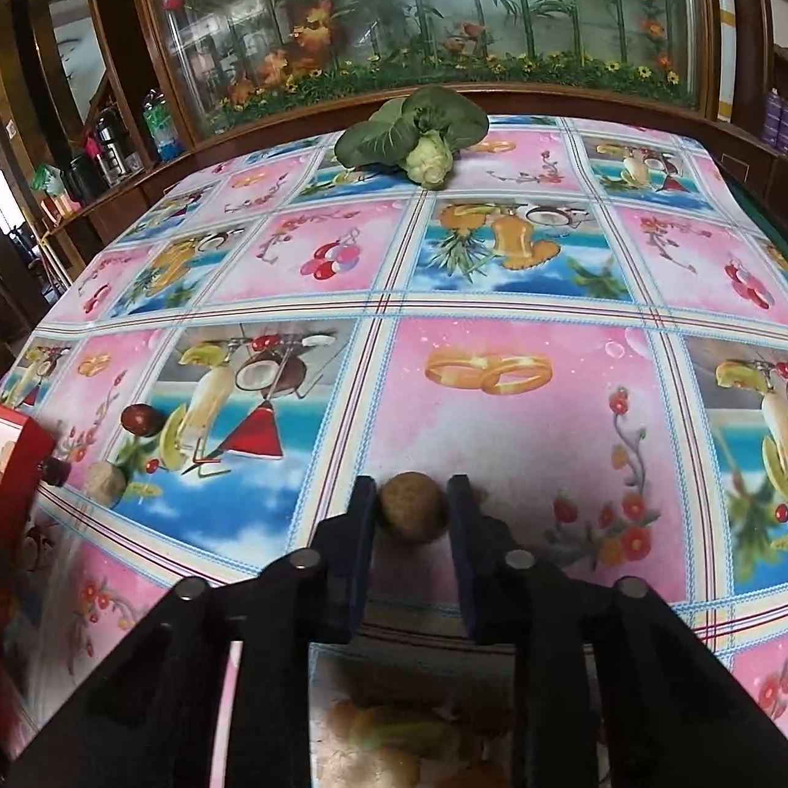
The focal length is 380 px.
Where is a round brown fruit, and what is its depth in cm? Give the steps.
Position in the image: (413, 506)
Opposite edges: (412, 471), (414, 543)
Apparent span = √((414 - 412)² + (543 - 471)²) = 72 px
Real span ≈ 2.2 cm
Depth = focal length · real span / apparent span = 380 · 2.2 / 72 = 11.6 cm
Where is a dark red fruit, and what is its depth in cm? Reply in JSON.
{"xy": [143, 420], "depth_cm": 15.3}
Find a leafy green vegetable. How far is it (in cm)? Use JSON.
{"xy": [413, 142], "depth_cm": 25.0}
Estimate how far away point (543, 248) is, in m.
0.202
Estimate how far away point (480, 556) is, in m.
0.080
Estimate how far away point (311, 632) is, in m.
0.063
